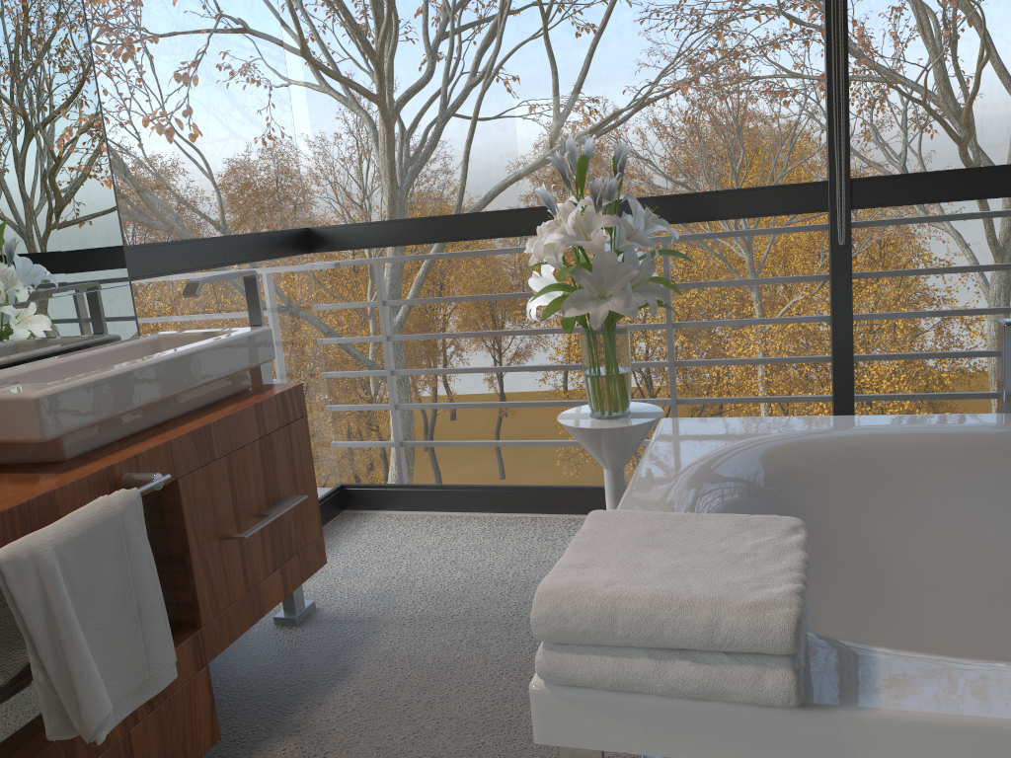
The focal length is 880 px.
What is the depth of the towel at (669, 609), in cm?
115.5
